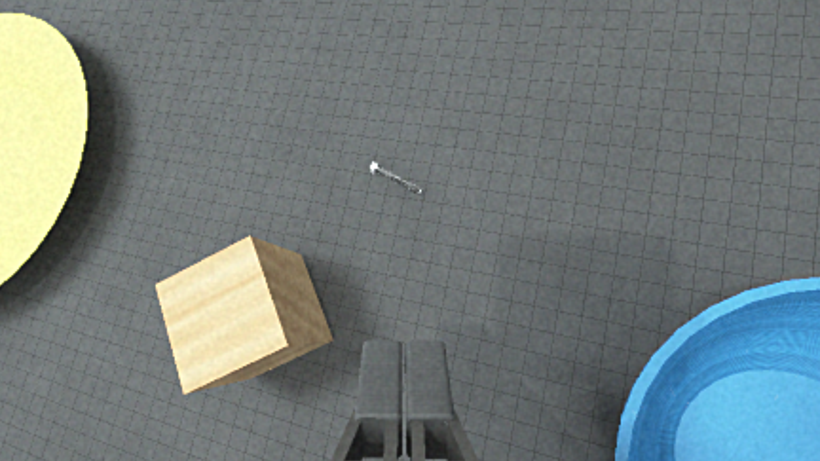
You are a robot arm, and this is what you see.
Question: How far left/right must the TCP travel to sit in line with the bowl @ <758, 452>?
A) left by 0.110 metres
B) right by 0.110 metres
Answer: B

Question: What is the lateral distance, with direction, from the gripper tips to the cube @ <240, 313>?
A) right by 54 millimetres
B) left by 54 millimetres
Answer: B

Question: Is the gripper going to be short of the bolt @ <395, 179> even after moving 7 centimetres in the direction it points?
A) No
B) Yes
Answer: B

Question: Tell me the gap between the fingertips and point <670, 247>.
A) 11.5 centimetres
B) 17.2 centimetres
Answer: A

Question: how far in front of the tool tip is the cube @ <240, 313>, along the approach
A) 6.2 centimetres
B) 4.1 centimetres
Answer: B

